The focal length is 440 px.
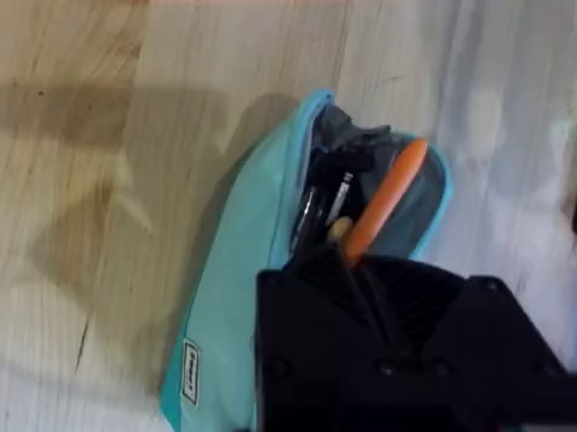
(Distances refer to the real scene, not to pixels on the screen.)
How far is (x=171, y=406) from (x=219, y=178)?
14.9 cm

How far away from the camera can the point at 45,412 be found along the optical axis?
0.25m

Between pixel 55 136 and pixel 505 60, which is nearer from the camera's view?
pixel 55 136

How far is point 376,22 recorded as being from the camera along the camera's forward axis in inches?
12.98

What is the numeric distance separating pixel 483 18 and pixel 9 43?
1.129 feet

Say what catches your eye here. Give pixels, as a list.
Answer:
- orange pen (387, 203)

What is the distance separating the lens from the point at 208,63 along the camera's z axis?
285mm

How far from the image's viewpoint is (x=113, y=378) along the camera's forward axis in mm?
268

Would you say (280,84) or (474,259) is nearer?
(280,84)

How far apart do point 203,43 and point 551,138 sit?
0.991 ft

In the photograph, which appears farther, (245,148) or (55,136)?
(245,148)

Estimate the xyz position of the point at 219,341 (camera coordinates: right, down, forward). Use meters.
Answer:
(-0.036, 0.066, 0.226)

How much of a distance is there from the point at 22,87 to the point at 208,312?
0.563ft

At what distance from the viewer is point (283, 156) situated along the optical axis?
215 mm

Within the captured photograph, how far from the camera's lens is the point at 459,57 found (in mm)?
357

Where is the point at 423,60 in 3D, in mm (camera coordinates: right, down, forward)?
(102, -118, 345)

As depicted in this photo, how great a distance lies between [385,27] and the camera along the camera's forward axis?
33.2cm

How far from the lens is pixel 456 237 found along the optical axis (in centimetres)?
36.1
